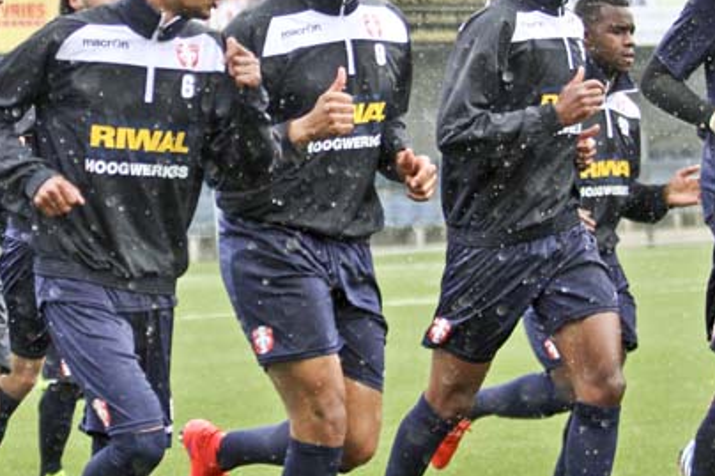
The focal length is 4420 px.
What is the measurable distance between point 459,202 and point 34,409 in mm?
14445

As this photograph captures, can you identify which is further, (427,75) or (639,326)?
(427,75)

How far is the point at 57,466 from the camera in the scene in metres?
19.7

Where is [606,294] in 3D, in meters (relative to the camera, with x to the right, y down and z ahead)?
(0.81, 0.18, 14.42)

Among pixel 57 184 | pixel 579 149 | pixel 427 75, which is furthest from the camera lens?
pixel 427 75

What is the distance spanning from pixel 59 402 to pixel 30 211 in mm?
5932

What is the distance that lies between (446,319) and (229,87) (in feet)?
5.12

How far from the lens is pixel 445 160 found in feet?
48.8

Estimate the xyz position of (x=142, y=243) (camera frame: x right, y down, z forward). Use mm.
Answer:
(-648, 16, 13295)

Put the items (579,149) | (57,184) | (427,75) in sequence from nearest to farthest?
1. (57,184)
2. (579,149)
3. (427,75)

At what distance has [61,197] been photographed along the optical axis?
12600mm

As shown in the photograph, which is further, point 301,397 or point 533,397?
point 533,397

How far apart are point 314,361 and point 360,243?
0.85 meters

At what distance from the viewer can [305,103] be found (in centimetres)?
1410

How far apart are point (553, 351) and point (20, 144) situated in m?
3.62

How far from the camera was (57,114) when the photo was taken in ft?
43.8

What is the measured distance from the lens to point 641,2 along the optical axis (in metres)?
75.0

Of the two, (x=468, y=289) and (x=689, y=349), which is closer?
(x=468, y=289)

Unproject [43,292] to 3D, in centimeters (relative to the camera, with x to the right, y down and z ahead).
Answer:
(-95, 17, 1338)

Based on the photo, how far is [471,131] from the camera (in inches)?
559

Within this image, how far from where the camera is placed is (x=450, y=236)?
15.0m

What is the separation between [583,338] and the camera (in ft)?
46.9

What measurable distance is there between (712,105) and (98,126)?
443cm
